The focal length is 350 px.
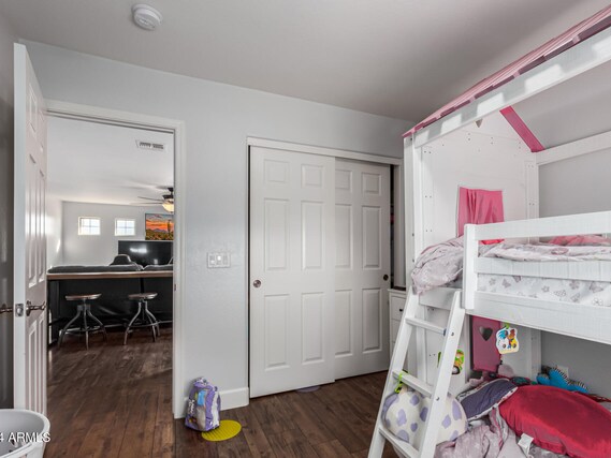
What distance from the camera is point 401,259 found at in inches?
133

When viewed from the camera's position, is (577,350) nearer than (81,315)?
Yes

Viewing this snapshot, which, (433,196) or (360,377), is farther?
(360,377)

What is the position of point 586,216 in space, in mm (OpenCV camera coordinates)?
(860, -40, 1043)

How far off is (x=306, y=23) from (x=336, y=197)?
4.99 ft

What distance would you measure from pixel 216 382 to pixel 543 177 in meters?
2.67

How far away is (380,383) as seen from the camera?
297 cm

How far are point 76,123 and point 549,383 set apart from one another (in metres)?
4.57

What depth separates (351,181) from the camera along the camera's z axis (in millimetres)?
3221

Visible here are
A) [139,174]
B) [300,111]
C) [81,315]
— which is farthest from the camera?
[139,174]

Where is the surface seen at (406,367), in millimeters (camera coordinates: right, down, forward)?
(667, 913, 2292)

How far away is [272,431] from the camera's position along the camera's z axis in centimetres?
224

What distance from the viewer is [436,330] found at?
1.54 metres

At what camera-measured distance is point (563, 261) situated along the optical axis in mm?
1145

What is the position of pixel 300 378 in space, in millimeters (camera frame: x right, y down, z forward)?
(-42, 1222, 2881)

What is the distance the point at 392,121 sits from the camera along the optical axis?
3.30 m

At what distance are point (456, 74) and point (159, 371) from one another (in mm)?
3570

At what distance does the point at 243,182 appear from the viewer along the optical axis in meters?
2.70

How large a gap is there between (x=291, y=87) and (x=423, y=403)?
89.7 inches

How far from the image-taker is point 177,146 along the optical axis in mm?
2510

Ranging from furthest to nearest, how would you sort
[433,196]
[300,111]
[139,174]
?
[139,174] → [300,111] → [433,196]

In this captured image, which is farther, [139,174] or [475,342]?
[139,174]

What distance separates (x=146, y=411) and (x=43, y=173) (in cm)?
174
